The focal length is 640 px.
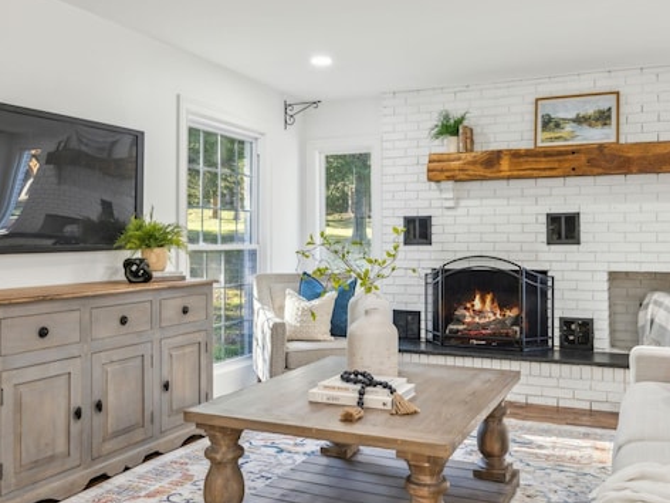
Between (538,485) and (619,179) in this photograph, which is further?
(619,179)

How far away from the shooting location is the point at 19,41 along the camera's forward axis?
10.7 feet

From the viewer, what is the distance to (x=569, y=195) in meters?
4.87

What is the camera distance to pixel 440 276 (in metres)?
5.24

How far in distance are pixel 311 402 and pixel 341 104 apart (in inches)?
151

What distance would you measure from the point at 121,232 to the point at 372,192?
246cm

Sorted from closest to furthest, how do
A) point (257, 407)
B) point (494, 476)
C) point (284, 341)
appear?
1. point (257, 407)
2. point (494, 476)
3. point (284, 341)

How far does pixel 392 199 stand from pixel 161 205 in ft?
6.83

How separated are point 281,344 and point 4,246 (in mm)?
1771

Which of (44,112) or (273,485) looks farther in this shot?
(44,112)

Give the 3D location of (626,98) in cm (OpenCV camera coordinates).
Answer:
(218, -114, 468)

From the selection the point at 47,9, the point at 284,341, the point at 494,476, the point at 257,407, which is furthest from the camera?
the point at 284,341

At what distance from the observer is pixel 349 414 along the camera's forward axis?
2.21 m

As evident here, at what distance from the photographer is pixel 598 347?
481 centimetres

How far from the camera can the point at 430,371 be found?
3.03 meters

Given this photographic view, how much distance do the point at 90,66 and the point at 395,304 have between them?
304 cm

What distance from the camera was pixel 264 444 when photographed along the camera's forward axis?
365cm

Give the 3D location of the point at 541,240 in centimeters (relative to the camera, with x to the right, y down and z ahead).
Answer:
(163, -8, 497)

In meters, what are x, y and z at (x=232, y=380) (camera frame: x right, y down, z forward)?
(-0.77, 0.96, 4.85)

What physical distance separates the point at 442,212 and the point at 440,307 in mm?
790

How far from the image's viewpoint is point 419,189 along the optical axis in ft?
17.7

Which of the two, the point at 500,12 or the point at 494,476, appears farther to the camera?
the point at 500,12

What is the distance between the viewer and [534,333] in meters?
4.97
